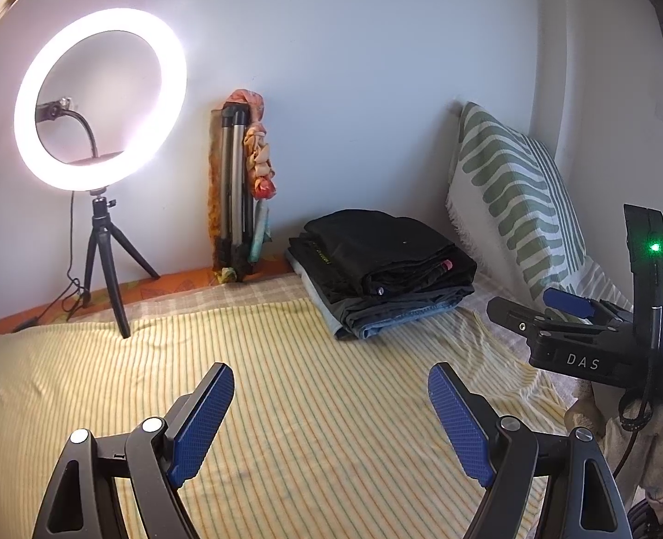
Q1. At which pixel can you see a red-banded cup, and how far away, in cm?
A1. not in the image

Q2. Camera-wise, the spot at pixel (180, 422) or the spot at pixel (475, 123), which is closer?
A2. the spot at pixel (180, 422)

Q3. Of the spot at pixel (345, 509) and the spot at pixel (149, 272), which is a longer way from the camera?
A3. the spot at pixel (149, 272)

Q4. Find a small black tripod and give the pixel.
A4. (103, 236)

